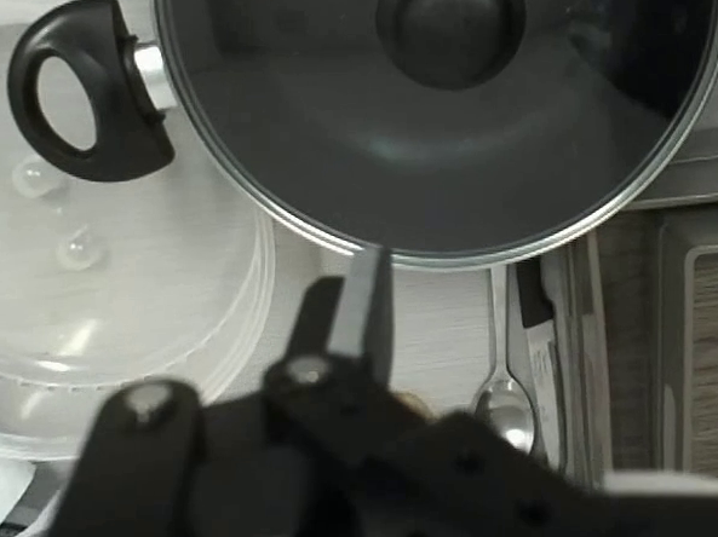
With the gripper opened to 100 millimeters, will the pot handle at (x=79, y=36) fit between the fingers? Yes
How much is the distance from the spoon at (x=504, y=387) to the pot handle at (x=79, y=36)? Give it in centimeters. 33.1 centimeters
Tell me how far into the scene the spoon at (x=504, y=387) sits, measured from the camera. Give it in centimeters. 56.8 centimeters
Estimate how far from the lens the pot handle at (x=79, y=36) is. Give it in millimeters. 378 millimeters
